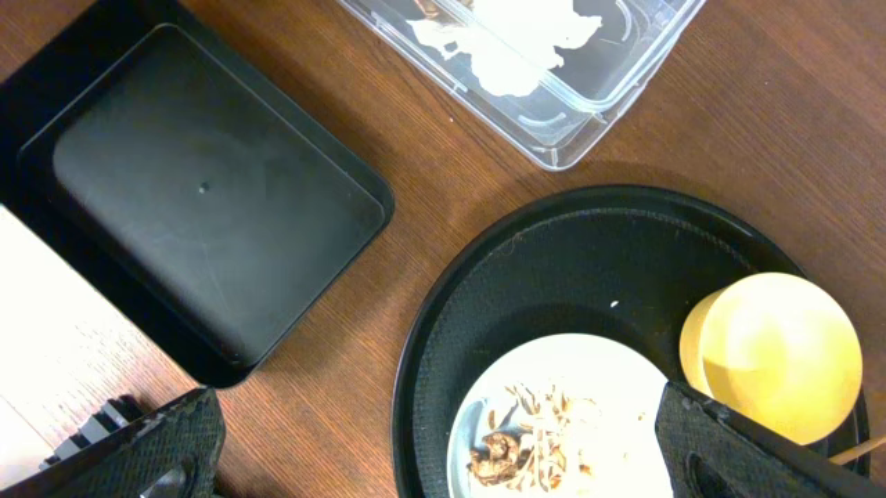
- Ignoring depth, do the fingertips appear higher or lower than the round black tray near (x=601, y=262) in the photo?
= lower
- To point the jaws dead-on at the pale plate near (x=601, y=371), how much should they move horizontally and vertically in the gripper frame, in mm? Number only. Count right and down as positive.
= +122, +164
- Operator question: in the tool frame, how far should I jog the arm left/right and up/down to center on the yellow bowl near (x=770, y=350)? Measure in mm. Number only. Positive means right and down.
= +259, +155
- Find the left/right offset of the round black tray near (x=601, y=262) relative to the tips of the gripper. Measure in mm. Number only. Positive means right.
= +128
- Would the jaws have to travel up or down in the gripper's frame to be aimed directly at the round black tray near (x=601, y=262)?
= down
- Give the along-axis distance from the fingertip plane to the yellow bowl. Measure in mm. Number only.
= 212
